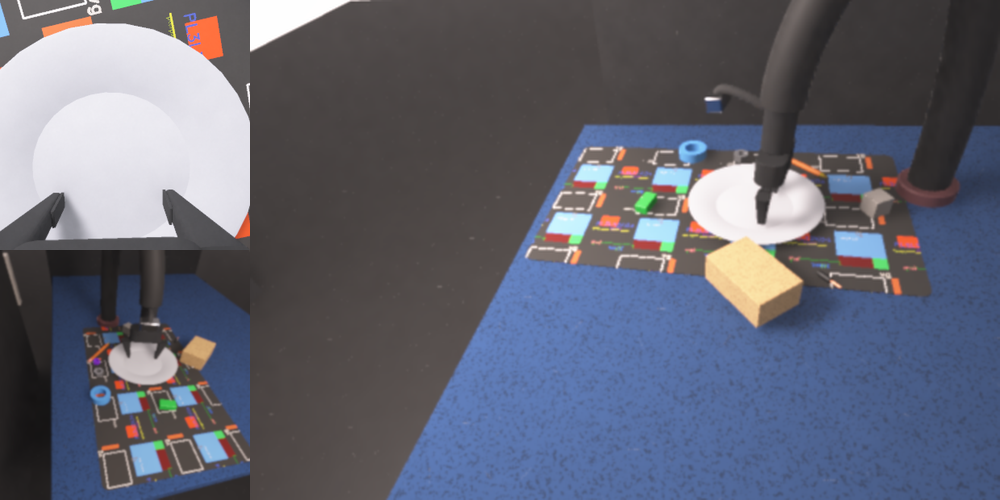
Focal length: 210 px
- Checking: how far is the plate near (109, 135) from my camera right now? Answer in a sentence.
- The plate near (109, 135) sits about 16.9 cm away.
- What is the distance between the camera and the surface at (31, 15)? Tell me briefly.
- Somewhere near 15.5 cm.
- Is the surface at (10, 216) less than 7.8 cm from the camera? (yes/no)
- no
